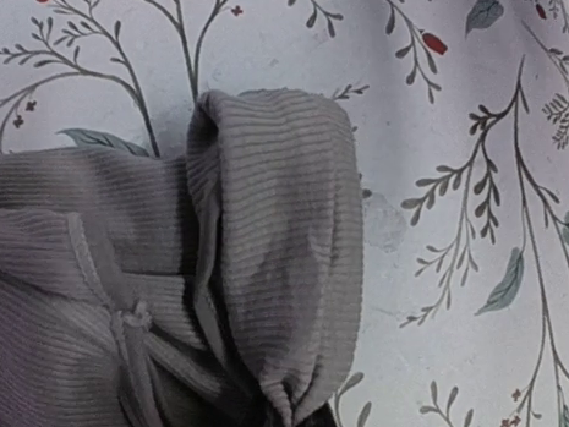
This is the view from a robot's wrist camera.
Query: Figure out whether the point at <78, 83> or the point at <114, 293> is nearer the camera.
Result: The point at <114, 293>
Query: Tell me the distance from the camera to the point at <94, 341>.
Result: 0.084 m
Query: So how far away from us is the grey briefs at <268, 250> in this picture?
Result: 0.088 m
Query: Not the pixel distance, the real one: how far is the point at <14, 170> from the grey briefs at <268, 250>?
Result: 0.075 m
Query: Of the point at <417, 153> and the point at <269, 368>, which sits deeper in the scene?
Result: The point at <417, 153>
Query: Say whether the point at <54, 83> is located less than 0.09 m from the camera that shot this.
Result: No
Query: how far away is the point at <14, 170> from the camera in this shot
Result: 0.099 m
